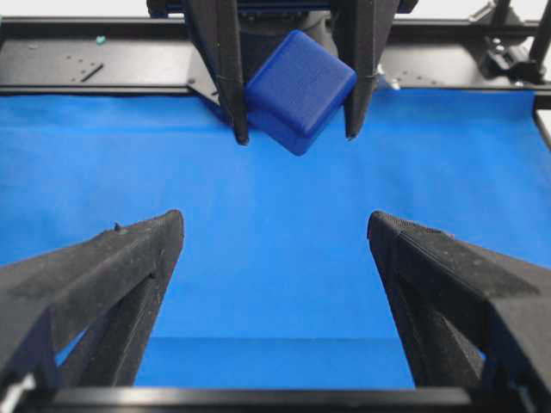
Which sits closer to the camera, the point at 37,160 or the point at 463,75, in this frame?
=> The point at 37,160.
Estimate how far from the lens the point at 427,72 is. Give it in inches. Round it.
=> Around 28 in.
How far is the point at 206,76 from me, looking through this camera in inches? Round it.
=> Around 26 in.
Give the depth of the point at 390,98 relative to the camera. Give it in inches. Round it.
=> Around 25 in.
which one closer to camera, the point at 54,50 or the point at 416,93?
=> The point at 416,93.
